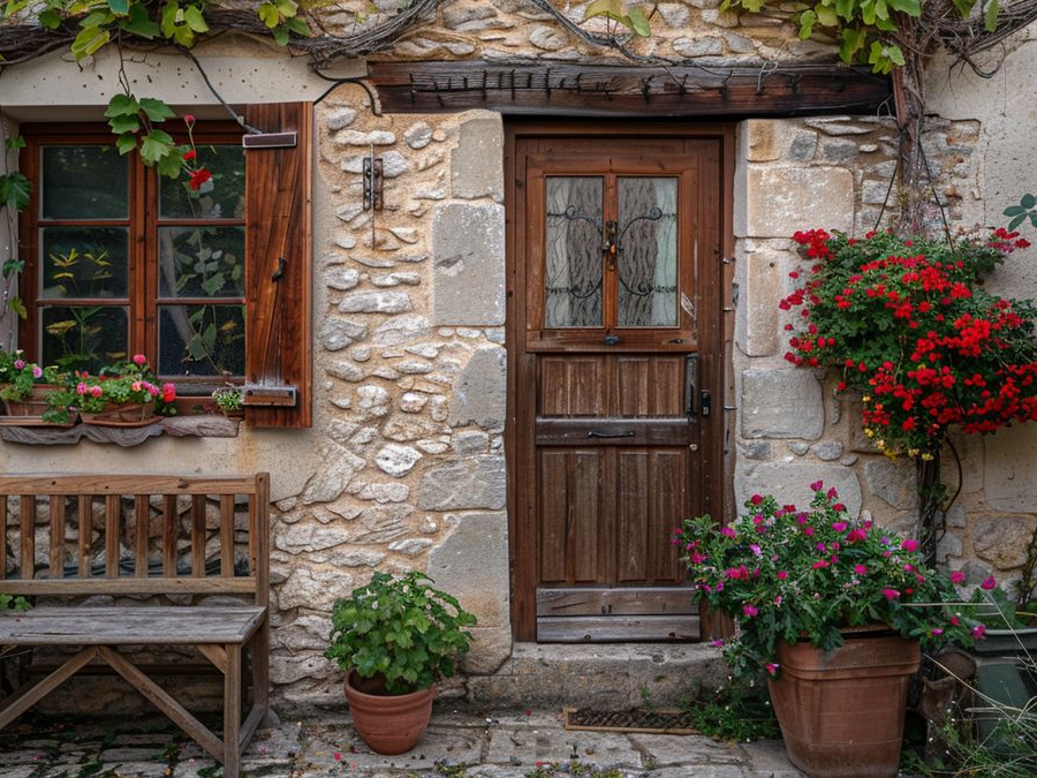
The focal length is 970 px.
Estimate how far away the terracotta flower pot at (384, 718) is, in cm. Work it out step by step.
Endpoints: (343, 691), (436, 691)
True span ≈ 33.3 cm
Span in pixels = 436 - 343 = 93 px
Distance = focal length · true span / span in pixels = 970 · 33.3 / 93 = 347.3 cm
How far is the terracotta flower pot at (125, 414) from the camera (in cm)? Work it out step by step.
Endpoints: (81, 420), (156, 413)
True span ≈ 29.4 cm
Span in pixels = √((156 - 81)² + (420 - 413)²) = 75 px
Distance = focal length · true span / span in pixels = 970 · 29.4 / 75 = 380.2 cm
